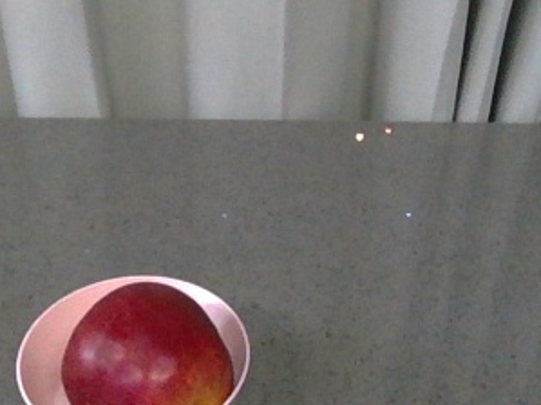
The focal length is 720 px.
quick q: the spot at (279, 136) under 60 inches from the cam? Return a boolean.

true

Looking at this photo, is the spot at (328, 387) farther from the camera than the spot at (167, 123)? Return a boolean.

false

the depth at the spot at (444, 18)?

25.3 inches from the camera.

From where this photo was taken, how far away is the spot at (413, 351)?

Roughly 17.7 inches from the viewpoint.

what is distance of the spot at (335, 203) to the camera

23.6 inches, roughly.

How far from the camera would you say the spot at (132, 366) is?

Looks like 13.3 inches.

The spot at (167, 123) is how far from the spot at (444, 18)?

I get 11.0 inches.

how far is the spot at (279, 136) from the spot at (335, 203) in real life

5.3 inches

